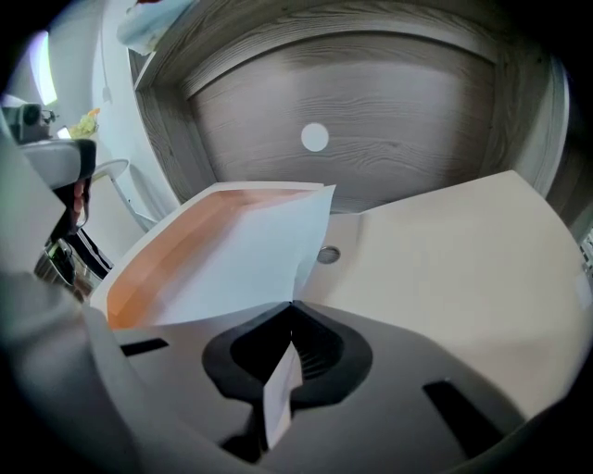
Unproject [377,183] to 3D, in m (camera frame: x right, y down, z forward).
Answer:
(0.153, -0.096, 0.231)

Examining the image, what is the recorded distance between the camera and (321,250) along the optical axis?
17.7cm

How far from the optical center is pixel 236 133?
0.853 ft

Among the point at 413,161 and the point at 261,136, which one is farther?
the point at 261,136

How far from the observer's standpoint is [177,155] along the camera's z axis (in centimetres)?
26.0

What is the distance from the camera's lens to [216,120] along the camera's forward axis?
0.813 feet

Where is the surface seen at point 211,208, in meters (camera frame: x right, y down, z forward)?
(-0.148, -0.047, 0.224)

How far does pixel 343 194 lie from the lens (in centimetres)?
27.5

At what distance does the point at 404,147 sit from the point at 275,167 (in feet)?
0.82

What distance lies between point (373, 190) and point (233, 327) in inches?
11.40

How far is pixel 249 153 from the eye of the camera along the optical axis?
286 millimetres

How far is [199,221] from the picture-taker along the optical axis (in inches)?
8.16

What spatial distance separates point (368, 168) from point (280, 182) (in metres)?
0.16

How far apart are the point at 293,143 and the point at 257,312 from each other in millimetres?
275

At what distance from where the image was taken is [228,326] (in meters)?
0.07

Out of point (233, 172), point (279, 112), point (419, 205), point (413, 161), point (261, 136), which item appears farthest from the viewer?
point (233, 172)

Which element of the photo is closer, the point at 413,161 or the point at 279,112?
the point at 413,161

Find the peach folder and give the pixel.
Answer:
[164, 252]
